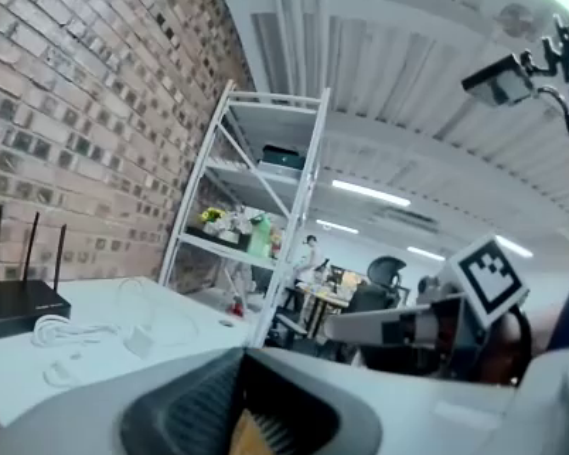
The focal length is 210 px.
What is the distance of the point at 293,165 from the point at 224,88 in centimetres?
66.7

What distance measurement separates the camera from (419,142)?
229.4cm

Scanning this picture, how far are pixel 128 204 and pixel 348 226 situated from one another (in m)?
4.39

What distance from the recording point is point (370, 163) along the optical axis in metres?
3.48

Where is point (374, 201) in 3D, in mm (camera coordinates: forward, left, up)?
(4422, -1855, 529)

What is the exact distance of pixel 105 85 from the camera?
45.2 centimetres

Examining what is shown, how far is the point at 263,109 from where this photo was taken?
3.787 ft

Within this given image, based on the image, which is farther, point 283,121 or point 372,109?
point 372,109

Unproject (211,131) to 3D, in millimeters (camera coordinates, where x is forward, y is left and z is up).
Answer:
(1067, 376, 535)

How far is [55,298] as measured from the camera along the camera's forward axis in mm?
294

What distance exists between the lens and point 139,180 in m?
0.72

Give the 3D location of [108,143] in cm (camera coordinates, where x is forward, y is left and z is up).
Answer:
(53.3, 56.6, 29.8)

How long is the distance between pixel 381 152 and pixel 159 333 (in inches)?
135.33

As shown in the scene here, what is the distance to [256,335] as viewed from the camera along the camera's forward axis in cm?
90.0

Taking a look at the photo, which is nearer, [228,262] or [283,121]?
[283,121]

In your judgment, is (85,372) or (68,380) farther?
(85,372)

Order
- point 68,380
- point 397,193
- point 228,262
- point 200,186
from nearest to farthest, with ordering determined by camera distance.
point 68,380
point 200,186
point 228,262
point 397,193

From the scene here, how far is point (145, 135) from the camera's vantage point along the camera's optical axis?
68.6 cm

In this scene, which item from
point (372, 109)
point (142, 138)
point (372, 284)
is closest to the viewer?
point (142, 138)

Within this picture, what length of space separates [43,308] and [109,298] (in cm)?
28.3

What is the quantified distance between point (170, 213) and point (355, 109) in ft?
7.70

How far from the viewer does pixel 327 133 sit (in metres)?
2.48

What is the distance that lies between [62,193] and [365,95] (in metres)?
2.59
